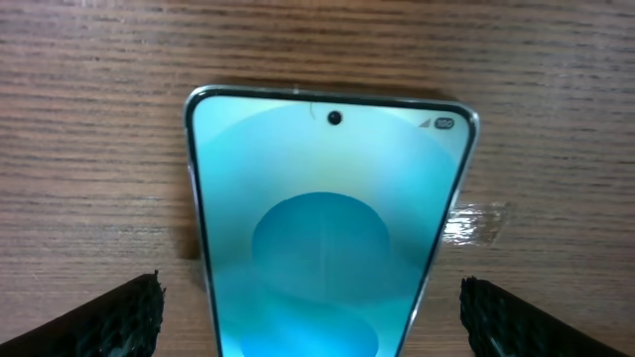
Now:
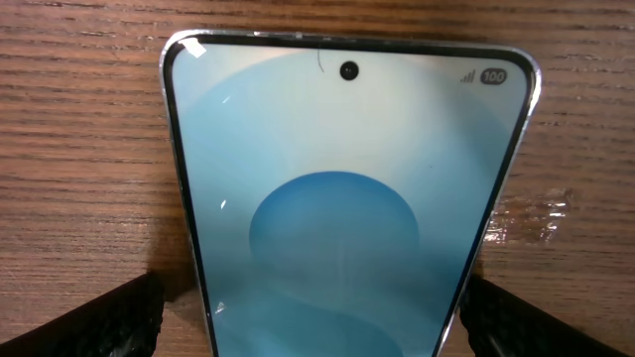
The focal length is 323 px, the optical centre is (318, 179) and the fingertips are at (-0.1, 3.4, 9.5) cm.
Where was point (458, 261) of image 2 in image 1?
[420, 262]
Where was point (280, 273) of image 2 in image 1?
[276, 272]
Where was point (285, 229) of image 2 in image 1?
[281, 237]
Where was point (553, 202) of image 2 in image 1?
[496, 212]
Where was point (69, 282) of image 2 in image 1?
[88, 282]
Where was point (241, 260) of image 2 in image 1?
[244, 262]
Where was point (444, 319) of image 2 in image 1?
[412, 307]
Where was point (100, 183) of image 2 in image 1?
[122, 199]
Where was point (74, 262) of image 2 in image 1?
[94, 265]
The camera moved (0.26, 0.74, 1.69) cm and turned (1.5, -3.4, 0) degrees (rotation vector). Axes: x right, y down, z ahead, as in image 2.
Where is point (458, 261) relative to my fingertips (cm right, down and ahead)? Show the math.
Same point in image 1: (420, 262)
Lens distortion: small
Without the rotation = (420, 262) rotated by (-1.5, 3.4, 0) degrees = (442, 273)
Disparity in x = 442 − 458 = -16 px
Pixels from centre = 442 − 318 = 124 px
Depth = (focal length × move right − pixels from centre × move ahead) ÷ disparity = (323 × 0.26 − 124 × 1.69) ÷ (-16) = (83.98 − 209.56) ÷ (-16) = -125.58 ÷ (-16) = 7.8 cm
Right of the camera = (x − centre x) × depth ÷ focal length = (458 − 318) × 7.8 ÷ 323 = 3.4 cm
Down from the camera = (y − centre y) × depth ÷ focal length = (261 − 179) × 7.8 ÷ 323 = 2.0 cm
Offset = (right, down, depth) − fingertips = (3.4, 2.0, 7.8) − (-0.1, 3.4, 9.5) = (3.5, -1.4, -1.7) cm
Between the fingers? no
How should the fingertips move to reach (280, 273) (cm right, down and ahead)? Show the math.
Same point in image 1: (276, 272)
Lens distortion: small
Without the rotation = (276, 272) rotated by (-1.5, 3.4, 0) degrees = (295, 281)
Disparity in x = 295 − 280 = 15 px
Pixels from centre = 295 − 318 = -23 px
Depth = (focal length × move right − pixels from centre × move ahead) ÷ disparity = (323 × 0.26 − (-23) × 1.69) ÷ 15 = (83.98 − (-38.87)) ÷ 15 = 122.85 ÷ 15 = 8.2 cm
Right of the camera = (x − centre x) × depth ÷ focal length = (280 − 318) × 8.2 ÷ 323 = -1.0 cm
Down from the camera = (y − centre y) × depth ÷ focal length = (273 − 179) × 8.2 ÷ 323 = 2.4 cm
Offset = (right, down, depth) − fingertips = (-1.0, 2.4, 8.2) − (-0.1, 3.4, 9.5) = (-0.9, -1.0, -1.3) cm
Between the fingers? maybe
